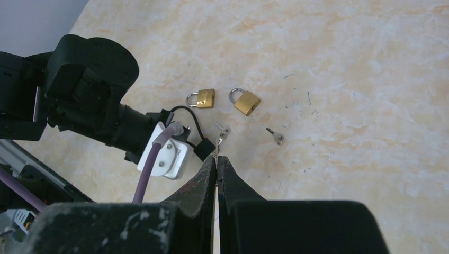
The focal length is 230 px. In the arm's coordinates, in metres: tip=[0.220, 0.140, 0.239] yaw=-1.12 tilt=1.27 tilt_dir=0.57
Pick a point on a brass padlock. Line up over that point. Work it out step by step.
Brass padlock: pixel (248, 101)
Going straight down, the gripper lands at: (271, 194)
Error right in the picture: about -0.026 m
Error up in the picture: about 0.154 m
Picture right, in the arm's axes = (cos(yaw), sin(yaw)) = (cos(-1.12), sin(-1.12)) = (0.436, -0.900)
Picture up, in the arm's axes = (-sin(yaw), cos(yaw)) = (0.900, 0.436)
Move = error right * picture right + error up * picture up = -0.026 * (0.436, -0.900) + 0.154 * (0.900, 0.436) = (0.127, 0.091) m
New position = tip + move = (0.220, 0.140) + (0.127, 0.091) = (0.347, 0.231) m
Length of the move = sqrt(0.127^2 + 0.091^2) = 0.156 m
Lined up to begin with (within 0.02 m)? 0.156 >= 0.02, so no
